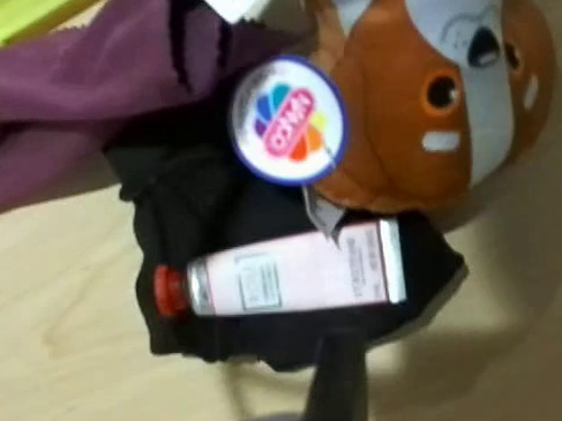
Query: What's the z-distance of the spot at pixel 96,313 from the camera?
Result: approximately 360 mm
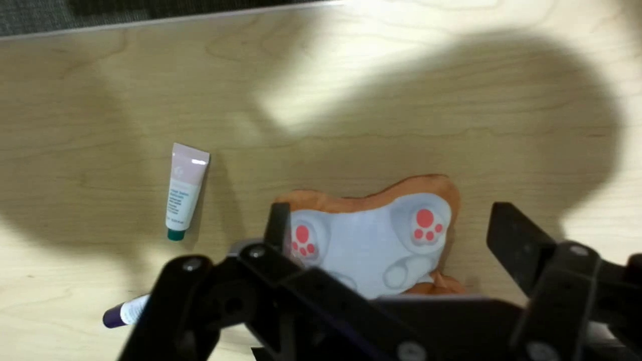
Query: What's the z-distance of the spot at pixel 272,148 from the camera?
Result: approximately 236 mm
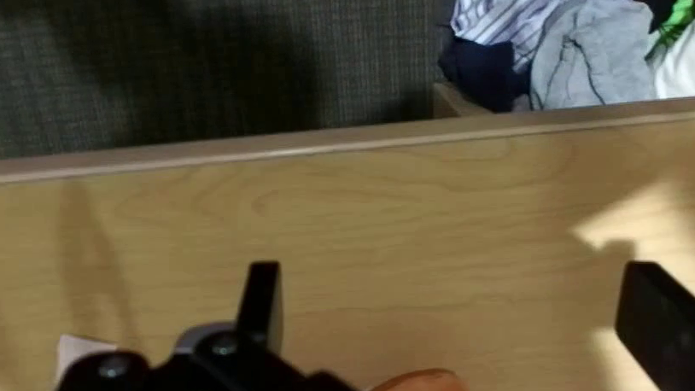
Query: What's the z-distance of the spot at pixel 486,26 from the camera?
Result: approximately 960 mm
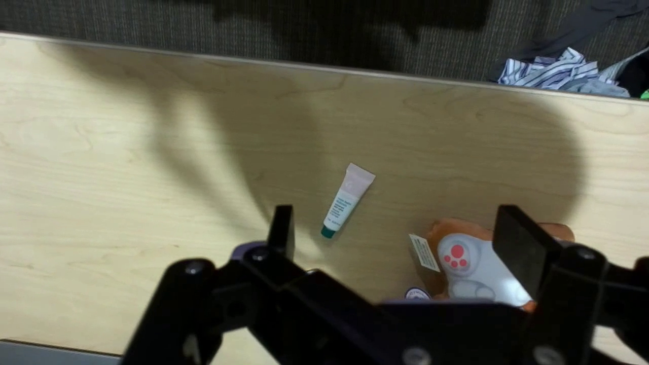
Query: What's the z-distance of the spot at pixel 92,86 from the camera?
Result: approximately 319 mm
